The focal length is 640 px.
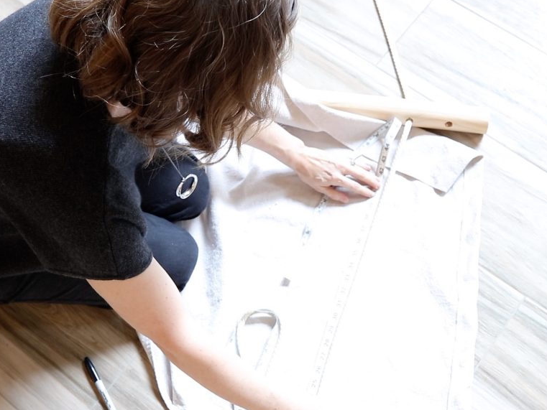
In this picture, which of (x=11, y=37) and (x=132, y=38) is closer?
(x=132, y=38)

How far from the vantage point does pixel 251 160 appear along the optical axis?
125cm

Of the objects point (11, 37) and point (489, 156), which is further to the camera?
point (489, 156)

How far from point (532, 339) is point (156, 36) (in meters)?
0.92

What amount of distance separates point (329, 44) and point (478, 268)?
570 millimetres

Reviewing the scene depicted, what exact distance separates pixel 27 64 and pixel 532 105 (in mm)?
1026

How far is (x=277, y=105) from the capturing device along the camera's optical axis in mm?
935

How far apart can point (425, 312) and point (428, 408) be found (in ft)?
0.54

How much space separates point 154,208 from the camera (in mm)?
1145

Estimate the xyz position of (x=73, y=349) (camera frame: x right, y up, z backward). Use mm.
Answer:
(-361, -261, -1159)

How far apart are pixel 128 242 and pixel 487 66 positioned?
3.14ft

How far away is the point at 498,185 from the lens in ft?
4.14

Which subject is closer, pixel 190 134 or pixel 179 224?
pixel 190 134

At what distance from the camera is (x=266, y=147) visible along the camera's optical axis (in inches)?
45.4

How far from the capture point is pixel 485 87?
1.33 metres

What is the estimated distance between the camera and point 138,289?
758 millimetres

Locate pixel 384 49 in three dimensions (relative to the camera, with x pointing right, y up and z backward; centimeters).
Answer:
(24, 34, -137)

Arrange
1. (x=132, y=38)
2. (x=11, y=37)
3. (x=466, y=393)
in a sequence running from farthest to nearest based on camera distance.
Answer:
(x=466, y=393)
(x=11, y=37)
(x=132, y=38)

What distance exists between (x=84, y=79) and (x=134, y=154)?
158 millimetres

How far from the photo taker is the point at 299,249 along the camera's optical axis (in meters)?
1.19

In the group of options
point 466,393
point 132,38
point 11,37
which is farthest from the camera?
point 466,393

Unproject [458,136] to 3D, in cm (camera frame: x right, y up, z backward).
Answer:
(38, 14, -129)

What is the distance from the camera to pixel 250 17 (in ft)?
1.89
